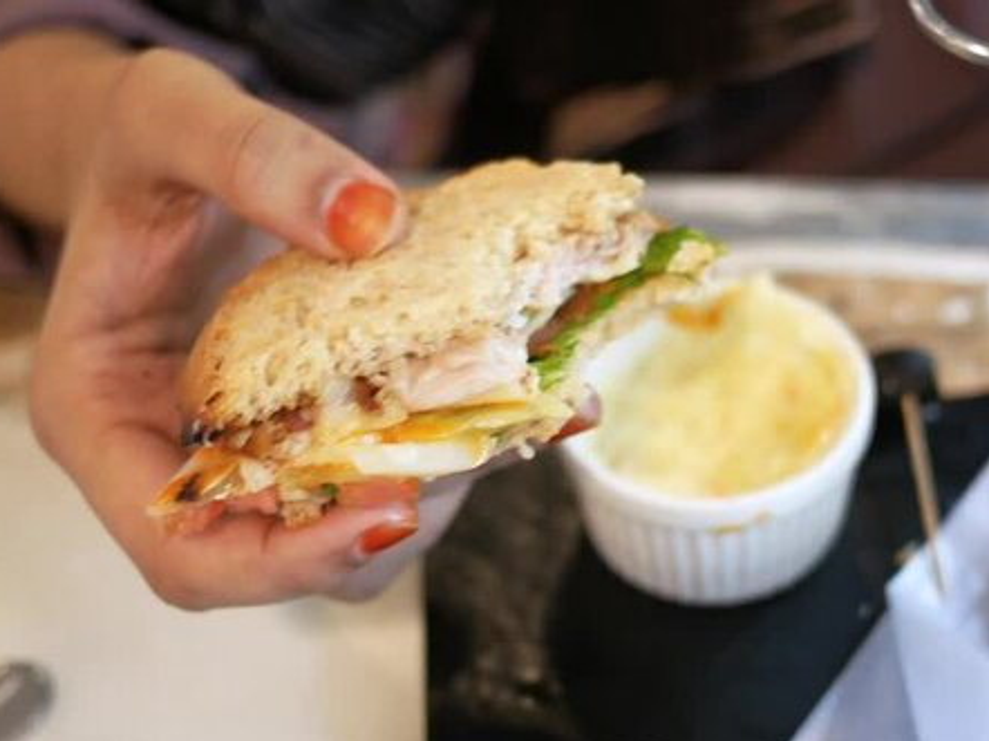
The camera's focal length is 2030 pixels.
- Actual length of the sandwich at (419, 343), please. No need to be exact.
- 11 cm
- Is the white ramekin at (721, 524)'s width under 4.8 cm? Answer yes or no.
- no
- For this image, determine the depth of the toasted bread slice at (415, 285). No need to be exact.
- 37 cm
